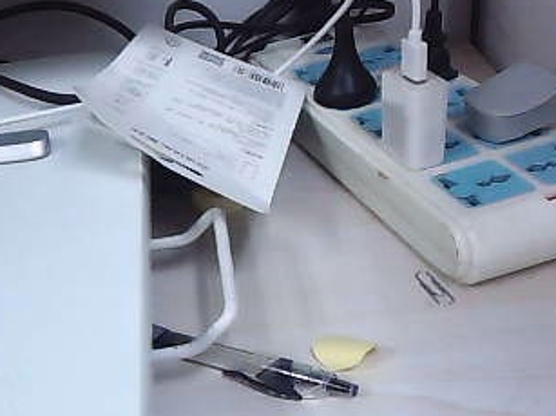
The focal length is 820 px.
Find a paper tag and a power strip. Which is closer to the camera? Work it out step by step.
Paper tag: at (210, 114), depth ~ 43.4 cm
Power strip: at (526, 203), depth ~ 37.0 cm
Depths: 37.0 < 43.4
Closer to the camera: power strip
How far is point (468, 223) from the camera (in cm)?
36.6
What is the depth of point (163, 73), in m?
0.455
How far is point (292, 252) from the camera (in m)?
0.422
